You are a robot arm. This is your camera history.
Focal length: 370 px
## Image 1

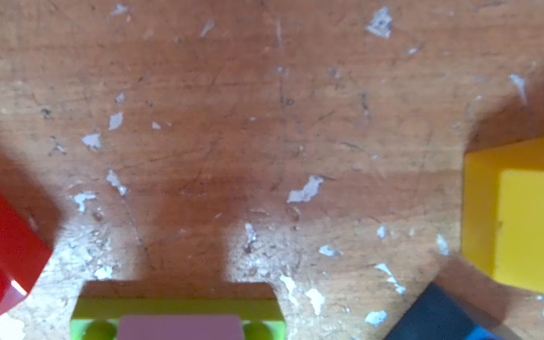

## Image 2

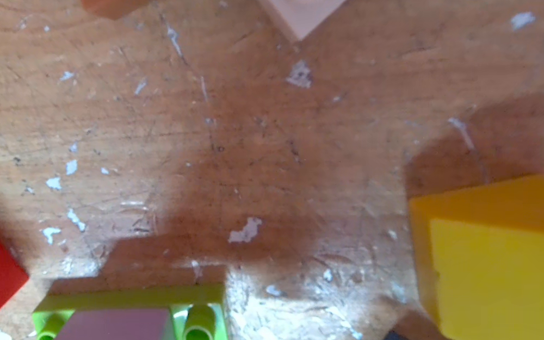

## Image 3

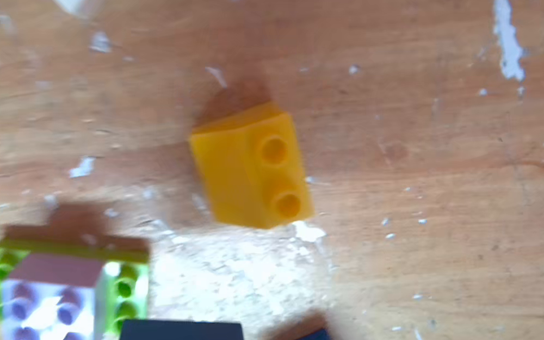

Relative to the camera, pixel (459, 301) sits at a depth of 172 mm.
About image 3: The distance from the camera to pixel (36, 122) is 123 mm.
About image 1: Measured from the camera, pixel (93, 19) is 83 mm away.
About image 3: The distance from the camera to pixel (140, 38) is 123 mm.
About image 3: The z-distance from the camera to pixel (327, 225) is 154 mm.
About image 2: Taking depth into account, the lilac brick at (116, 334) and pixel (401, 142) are 90 mm apart.
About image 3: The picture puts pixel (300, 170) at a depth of 115 mm.
